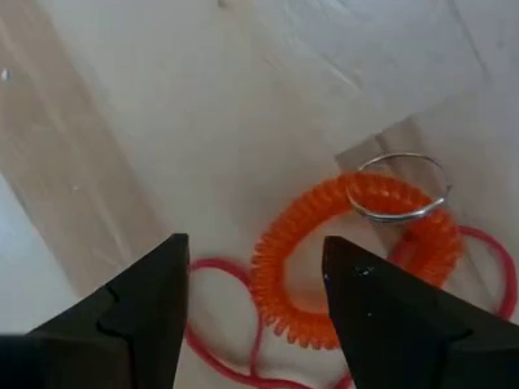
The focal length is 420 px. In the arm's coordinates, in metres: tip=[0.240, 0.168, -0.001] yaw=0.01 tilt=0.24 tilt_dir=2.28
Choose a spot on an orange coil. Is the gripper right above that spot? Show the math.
Orange coil: pixel (312, 210)
Going straight down, the gripper lands at: (259, 244)
Offset right in the picture ~ 0.014 m
Offset up in the picture ~ 0.010 m
Picture right, in the arm's axes = (cos(yaw), sin(yaw)) = (cos(0.01), sin(0.01)) = (1.000, 0.010)
Picture up, in the arm's axes = (-sin(yaw), cos(yaw)) = (-0.010, 1.000)
Move = offset right * picture right + offset up * picture up = 0.014 * (1.000, 0.010) + 0.010 * (-0.010, 1.000) = (0.014, 0.010) m
Goal = tip + move = (0.240, 0.168) + (0.014, 0.010) = (0.254, 0.178) m
Length of the move = sqrt(0.014**2 + 0.010**2) = 0.017 m
Lined up (within 0.02 m)? 0.017 < 0.02, so yes
